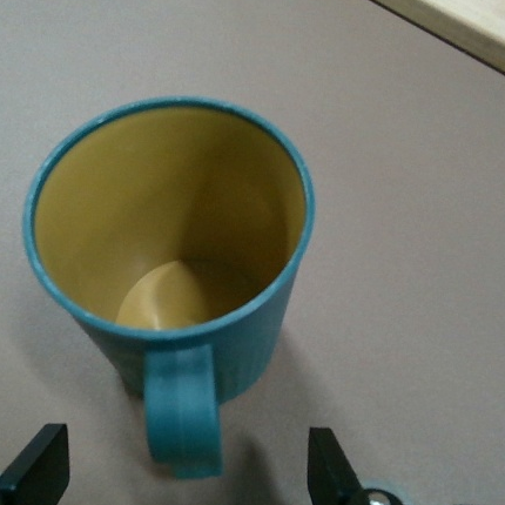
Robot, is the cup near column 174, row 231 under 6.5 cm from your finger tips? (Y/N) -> N.
